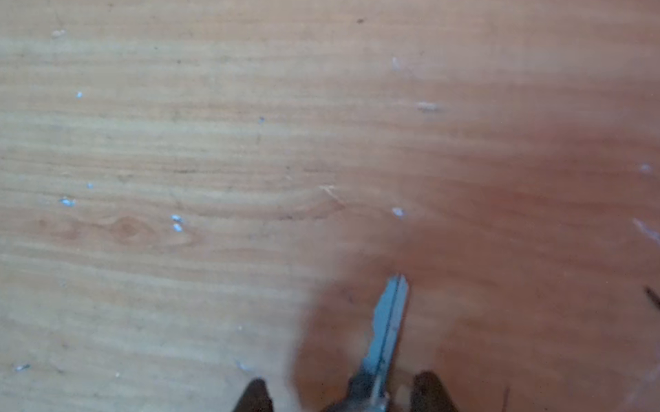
Which one's nearer, the point at (104, 32) or the key near (373, 395)?
Answer: key near (373, 395)
Which one's nearer, the point at (630, 160) or the point at (297, 149)?
Answer: point at (630, 160)
Range to the point at (80, 222)? (Unit: mm) Digits only.
Answer: 134
How far away from the viewer does the point at (220, 135) sit? (Unit: mm) Digits only.
Answer: 121
Depth estimate for the point at (329, 301), please. (Unit: mm) Digits only.
Answer: 111
How much distance separates the camera from the point at (122, 214)? (Unit: mm) Digits only.
Answer: 130
